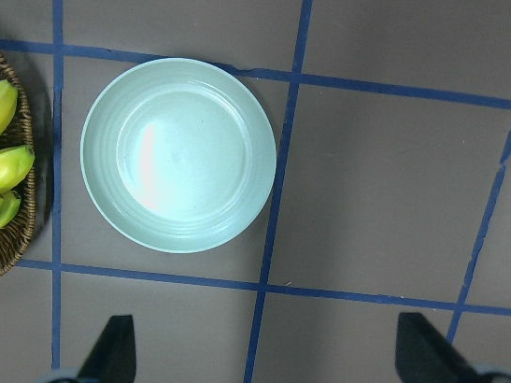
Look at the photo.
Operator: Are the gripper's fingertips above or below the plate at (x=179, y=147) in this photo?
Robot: The gripper's fingertips appear below the plate at (x=179, y=147) in the photo.
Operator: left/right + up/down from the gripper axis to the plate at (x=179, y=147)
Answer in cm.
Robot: You'd move 7.4 centimetres left and 4.8 centimetres up.
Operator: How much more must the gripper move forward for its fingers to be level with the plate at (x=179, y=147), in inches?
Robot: Looks like 12.2 inches.
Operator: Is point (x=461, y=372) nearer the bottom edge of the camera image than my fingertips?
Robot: Yes.
